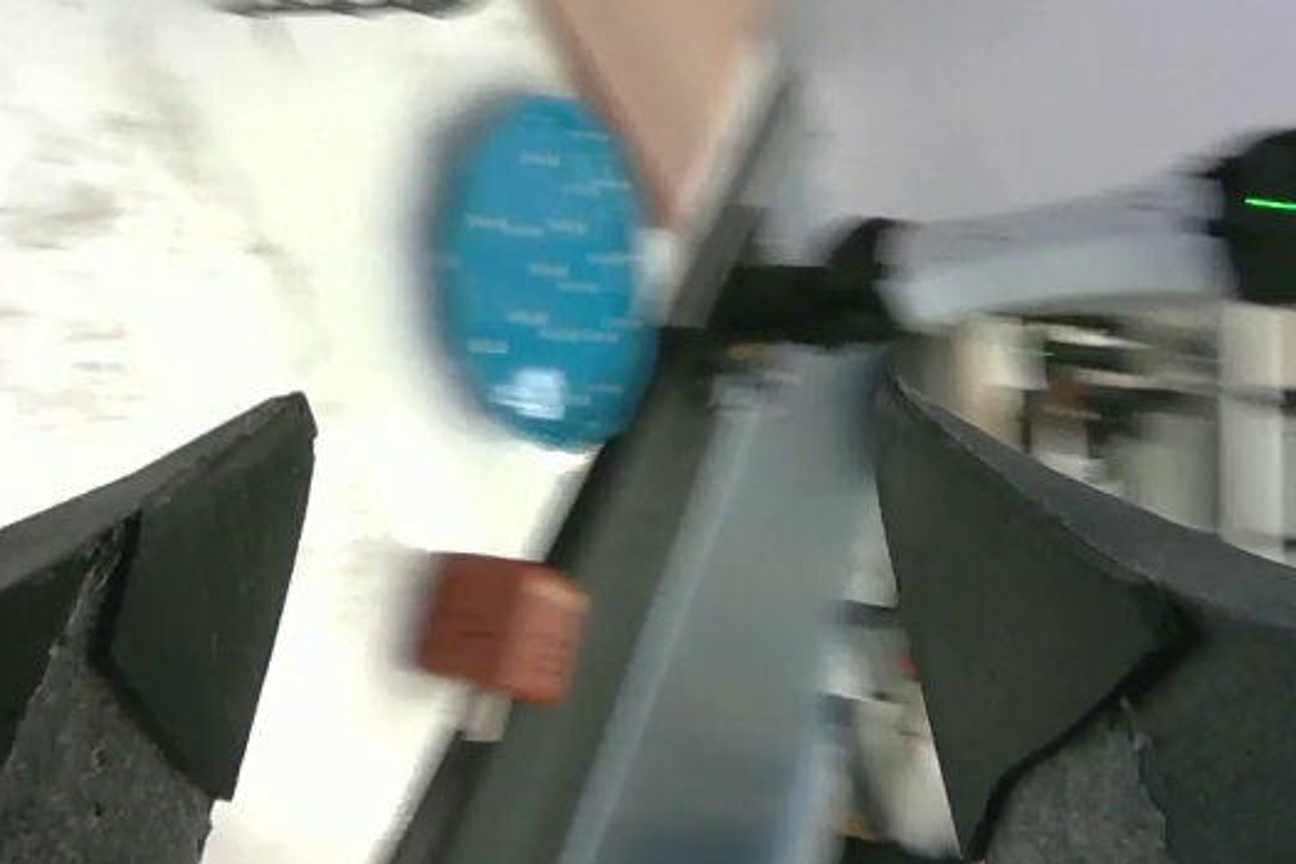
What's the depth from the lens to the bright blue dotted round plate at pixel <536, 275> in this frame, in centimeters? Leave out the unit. 53.7
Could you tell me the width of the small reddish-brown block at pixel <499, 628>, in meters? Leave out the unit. 0.072
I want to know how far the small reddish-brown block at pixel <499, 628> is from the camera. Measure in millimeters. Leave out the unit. 438
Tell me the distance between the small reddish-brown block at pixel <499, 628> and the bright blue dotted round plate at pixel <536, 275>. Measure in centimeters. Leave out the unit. 19.0
